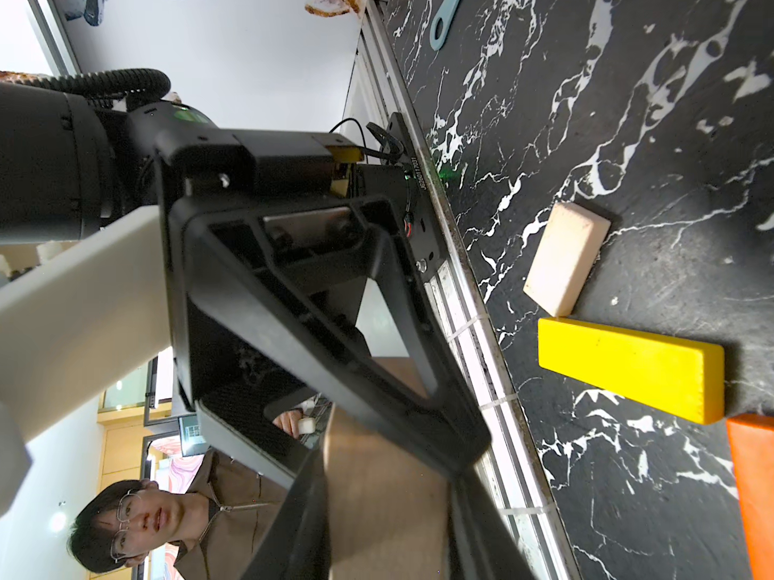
> How far is the wooden block located at column 659, row 370 from where the picture was taken?
6.4 inches
> Would the wooden block located at column 659, row 370 make it through a 0.7 inches-wide passage? (yes/no)
No
